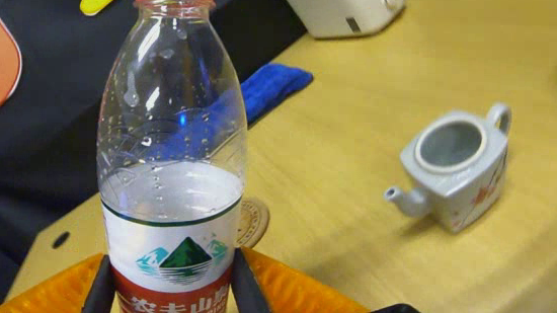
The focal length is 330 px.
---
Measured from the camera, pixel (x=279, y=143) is 41.7cm away.
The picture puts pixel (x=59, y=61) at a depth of 50.2cm.
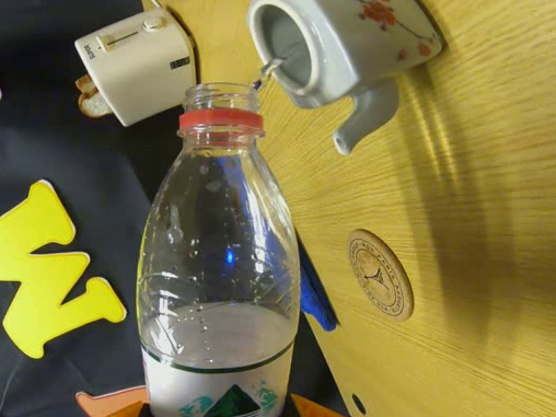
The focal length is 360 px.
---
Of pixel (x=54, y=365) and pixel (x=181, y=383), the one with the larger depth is pixel (x=54, y=365).
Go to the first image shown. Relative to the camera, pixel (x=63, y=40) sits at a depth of 48.8cm.
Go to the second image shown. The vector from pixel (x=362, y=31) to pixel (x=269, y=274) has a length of 9.9cm.
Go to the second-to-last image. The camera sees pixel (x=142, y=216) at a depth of 10.1cm.
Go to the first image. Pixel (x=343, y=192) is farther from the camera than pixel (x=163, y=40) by 19.4cm.
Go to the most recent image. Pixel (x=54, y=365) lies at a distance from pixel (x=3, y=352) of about 13.5cm.
